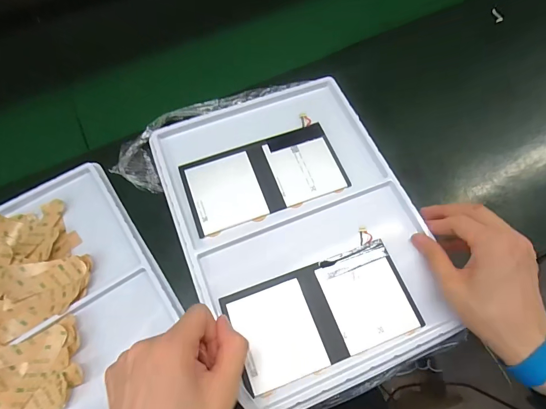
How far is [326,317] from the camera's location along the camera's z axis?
332mm

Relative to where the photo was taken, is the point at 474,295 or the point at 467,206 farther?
the point at 467,206

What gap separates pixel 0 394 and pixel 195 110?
38.0 cm

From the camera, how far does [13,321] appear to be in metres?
0.36

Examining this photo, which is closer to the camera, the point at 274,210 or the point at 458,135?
the point at 274,210

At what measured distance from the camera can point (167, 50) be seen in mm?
1174

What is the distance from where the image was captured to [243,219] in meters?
0.37

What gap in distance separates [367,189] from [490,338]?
0.18m

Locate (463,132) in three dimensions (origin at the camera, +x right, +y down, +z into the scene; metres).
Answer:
(0.381, -0.145, 0.700)

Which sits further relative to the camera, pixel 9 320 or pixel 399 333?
pixel 9 320

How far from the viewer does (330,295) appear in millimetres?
341

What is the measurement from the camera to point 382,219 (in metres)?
0.45

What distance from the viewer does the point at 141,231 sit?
0.42 m

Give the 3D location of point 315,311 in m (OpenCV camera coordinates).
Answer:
(0.041, 0.103, 0.335)

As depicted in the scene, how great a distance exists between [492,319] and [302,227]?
0.24 m

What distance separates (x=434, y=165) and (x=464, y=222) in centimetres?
46.4

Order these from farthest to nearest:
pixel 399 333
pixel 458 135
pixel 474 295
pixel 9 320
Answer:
pixel 458 135 > pixel 9 320 > pixel 399 333 > pixel 474 295

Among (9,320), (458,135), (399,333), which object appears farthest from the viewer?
(458,135)

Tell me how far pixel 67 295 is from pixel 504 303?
41.8cm

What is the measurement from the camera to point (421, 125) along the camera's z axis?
75.1 cm

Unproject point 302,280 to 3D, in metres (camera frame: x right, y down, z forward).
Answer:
(0.029, 0.075, 0.345)

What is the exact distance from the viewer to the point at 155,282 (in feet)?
1.27

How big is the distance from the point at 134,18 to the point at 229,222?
1.04 m
